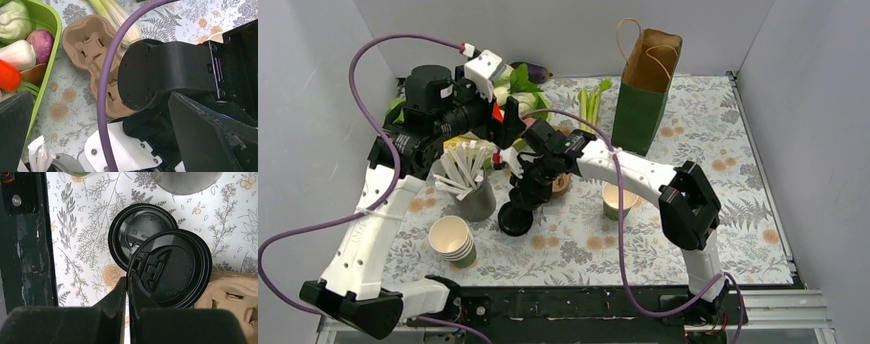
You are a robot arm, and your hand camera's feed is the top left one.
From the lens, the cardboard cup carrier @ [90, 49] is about 19 inches away.
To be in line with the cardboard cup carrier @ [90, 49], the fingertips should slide 1 inch left.
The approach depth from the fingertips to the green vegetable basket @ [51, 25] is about 13 inches.
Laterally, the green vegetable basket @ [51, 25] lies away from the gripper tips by 5 inches left.
